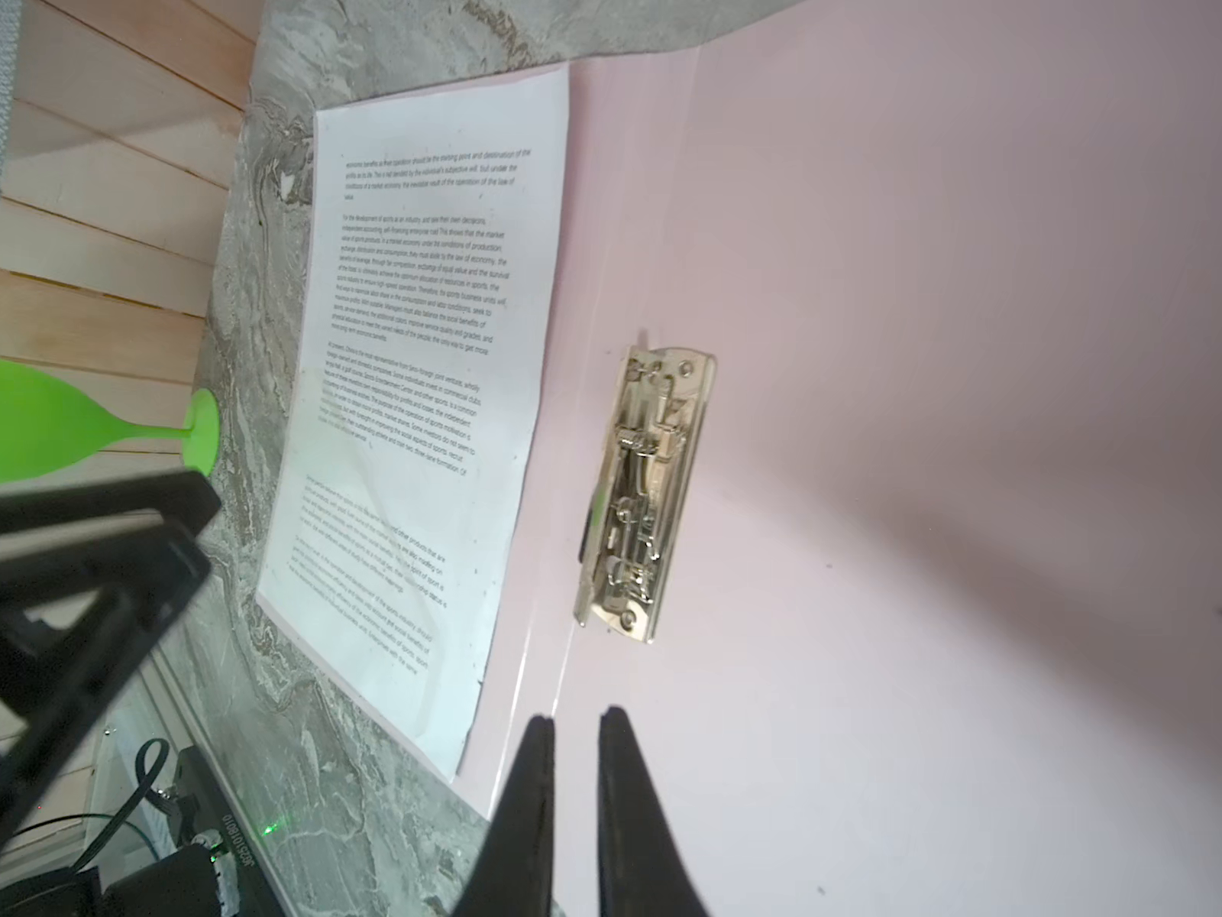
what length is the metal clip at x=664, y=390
10.0 cm
